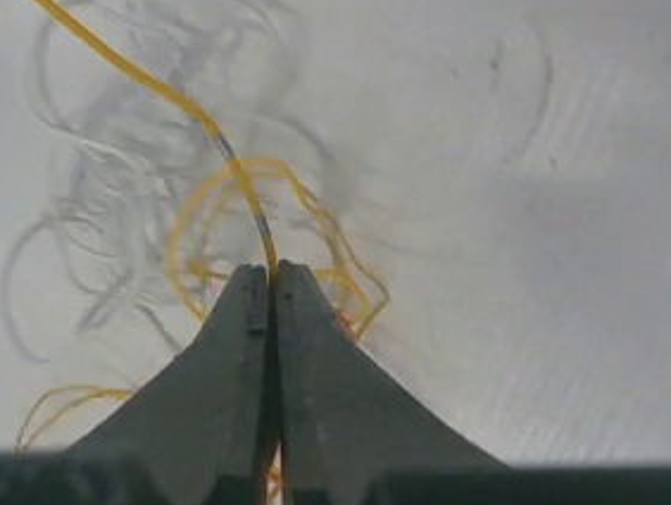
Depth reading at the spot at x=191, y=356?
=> 10.4 centimeters
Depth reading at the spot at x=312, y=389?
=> 9.5 centimeters
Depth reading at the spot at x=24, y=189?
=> 35.1 centimeters
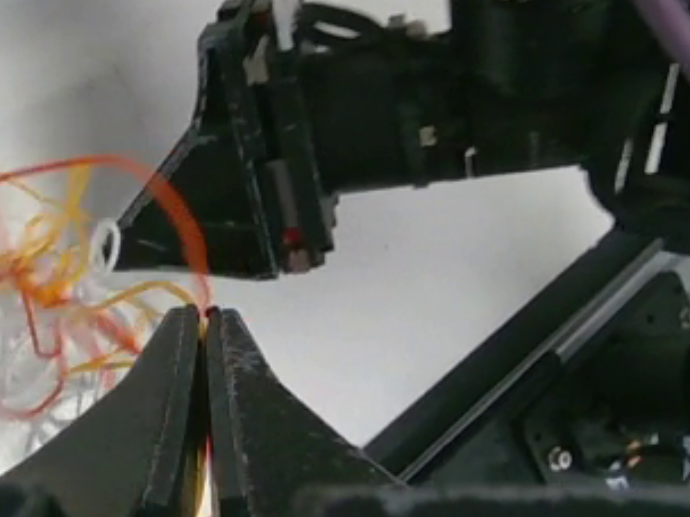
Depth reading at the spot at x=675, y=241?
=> 31.4 centimeters
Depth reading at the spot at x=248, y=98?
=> 31.5 centimeters
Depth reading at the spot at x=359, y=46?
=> 31.9 centimeters
